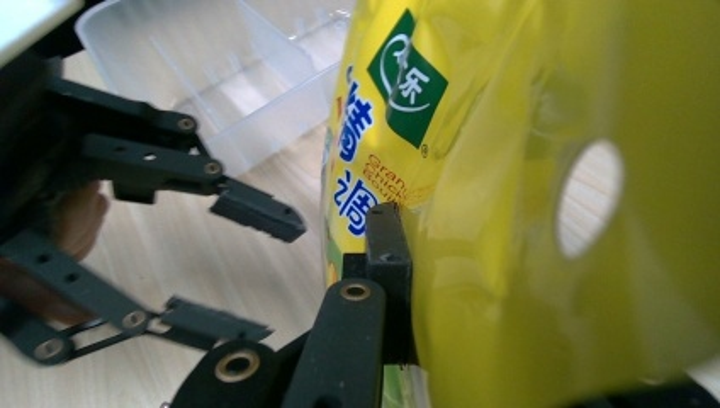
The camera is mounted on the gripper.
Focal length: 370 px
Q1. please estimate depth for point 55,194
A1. roughly 13 centimetres

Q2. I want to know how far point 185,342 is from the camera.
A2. roughly 13 centimetres

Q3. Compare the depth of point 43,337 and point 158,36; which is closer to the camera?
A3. point 43,337

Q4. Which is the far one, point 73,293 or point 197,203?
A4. point 197,203

